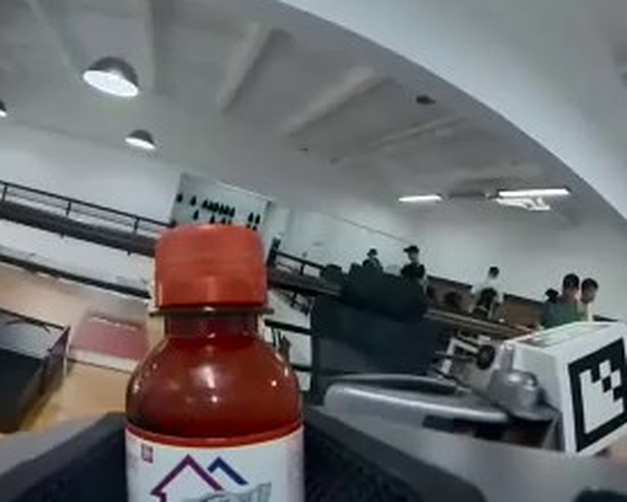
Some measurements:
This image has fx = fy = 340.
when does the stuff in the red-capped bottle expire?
can't tell from the photo
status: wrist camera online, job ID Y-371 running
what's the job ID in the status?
Y-371
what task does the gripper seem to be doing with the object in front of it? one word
grasping
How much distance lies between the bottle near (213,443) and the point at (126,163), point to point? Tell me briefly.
It comes to 783 cm.
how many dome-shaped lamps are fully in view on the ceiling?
two
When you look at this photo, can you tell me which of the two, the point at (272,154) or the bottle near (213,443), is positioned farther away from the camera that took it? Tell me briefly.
That's the point at (272,154).
